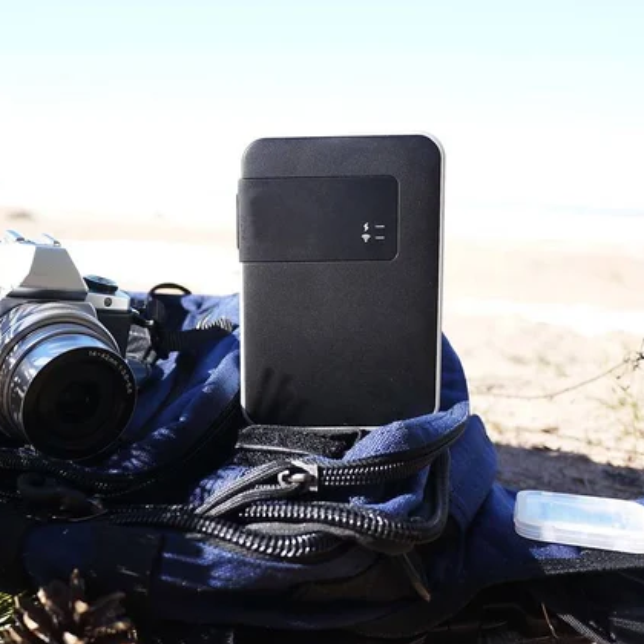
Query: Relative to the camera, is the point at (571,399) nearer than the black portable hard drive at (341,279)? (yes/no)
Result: No.
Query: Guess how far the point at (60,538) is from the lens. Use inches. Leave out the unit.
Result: 23.8
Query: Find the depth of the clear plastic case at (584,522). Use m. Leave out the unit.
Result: 0.636
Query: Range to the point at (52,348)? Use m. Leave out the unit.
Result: 0.623
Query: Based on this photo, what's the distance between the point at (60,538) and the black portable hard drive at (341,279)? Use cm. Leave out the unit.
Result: 17.2
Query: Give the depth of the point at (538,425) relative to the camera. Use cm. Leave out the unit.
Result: 91.4
